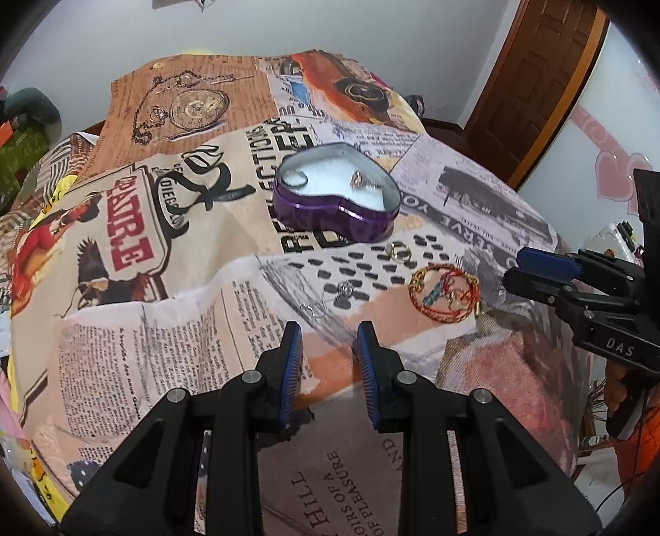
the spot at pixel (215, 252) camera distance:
16.8 cm
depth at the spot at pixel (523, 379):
11.4 cm
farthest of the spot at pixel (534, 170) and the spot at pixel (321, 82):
the spot at pixel (534, 170)
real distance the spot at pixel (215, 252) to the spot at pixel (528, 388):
23.2 cm
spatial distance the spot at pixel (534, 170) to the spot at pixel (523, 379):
121.7 cm
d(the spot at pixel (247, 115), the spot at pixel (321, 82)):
29.4 cm
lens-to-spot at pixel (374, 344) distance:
9.8 cm
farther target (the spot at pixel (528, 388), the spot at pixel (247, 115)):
the spot at pixel (247, 115)
